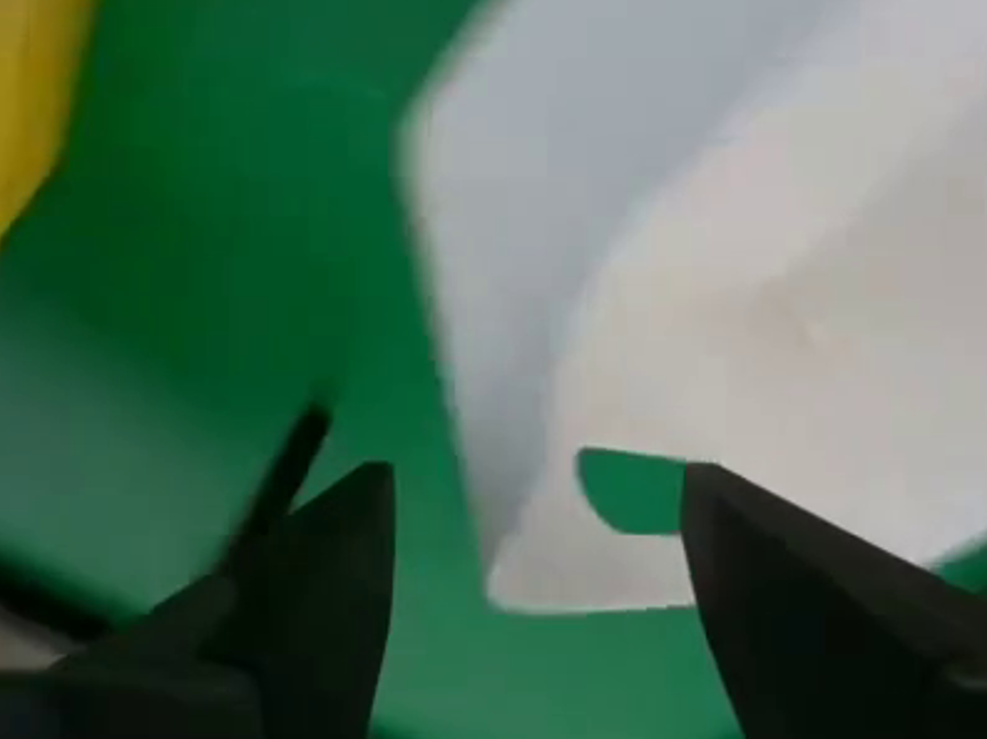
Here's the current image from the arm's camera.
What left/right and up/down correction puts the white basket located at (866, 250) dead ahead of the jaws? Answer in a sentence.
Slide 102 mm to the right and 5 mm up.

How far in the gripper's pointing direction does the white basket located at (866, 250) lie beyond the fingertips? Answer in a sentence.
The white basket located at (866, 250) is 130 mm ahead.

